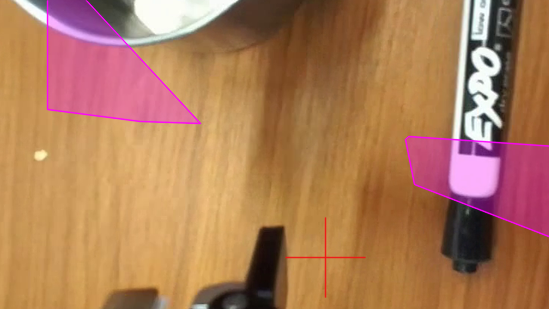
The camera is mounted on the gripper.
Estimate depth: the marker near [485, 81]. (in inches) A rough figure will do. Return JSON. {"result_in": 7}
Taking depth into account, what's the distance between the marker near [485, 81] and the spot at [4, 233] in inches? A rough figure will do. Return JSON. {"result_in": 8}
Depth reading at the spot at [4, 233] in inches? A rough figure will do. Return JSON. {"result_in": 10}
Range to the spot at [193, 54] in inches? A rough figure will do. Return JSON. {"result_in": 9}
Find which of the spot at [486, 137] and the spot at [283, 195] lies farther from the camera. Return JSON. {"result": "spot at [283, 195]"}
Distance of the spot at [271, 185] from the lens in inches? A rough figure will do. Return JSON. {"result_in": 9}
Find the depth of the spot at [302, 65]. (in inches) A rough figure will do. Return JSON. {"result_in": 8}
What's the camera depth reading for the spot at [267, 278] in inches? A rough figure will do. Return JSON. {"result_in": 5}
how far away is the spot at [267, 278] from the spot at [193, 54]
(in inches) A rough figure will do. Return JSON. {"result_in": 5}
